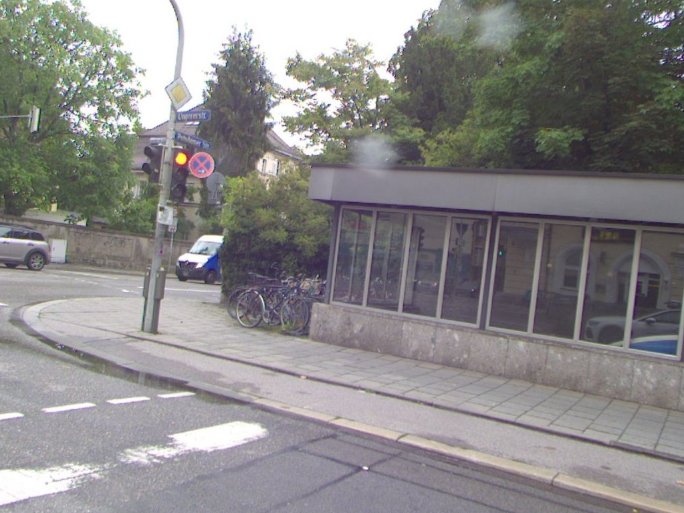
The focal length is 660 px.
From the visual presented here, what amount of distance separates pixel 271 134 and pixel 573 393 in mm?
50307

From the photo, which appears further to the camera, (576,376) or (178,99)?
(178,99)

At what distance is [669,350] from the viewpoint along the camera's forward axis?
9.45 m

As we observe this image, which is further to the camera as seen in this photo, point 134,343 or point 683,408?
point 134,343

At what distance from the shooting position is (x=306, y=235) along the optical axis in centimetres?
1660

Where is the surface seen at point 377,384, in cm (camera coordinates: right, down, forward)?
(46, 162, 862)

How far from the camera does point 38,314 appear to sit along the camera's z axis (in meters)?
11.9

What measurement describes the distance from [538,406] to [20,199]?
2799 cm

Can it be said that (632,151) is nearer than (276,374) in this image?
No

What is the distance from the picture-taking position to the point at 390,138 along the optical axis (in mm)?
21175

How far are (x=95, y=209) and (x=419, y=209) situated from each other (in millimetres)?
24319

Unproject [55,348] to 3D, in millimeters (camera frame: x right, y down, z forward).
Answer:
(-3911, 1206, 8896)

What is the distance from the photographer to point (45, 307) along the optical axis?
511 inches

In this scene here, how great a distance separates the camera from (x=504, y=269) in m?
14.3

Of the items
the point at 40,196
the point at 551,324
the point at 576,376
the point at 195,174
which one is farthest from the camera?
the point at 40,196

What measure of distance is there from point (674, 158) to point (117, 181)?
26.3 metres

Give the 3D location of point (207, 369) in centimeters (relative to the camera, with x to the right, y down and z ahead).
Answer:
(-176, 142, 853)

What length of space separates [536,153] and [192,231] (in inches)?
1614

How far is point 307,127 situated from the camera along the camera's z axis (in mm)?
23420

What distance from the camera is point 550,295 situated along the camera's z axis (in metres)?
13.8

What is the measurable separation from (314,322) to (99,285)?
11.2 meters

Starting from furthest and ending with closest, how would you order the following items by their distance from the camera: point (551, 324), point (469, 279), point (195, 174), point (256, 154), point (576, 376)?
point (256, 154), point (469, 279), point (551, 324), point (195, 174), point (576, 376)

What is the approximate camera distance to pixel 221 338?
36.7 feet
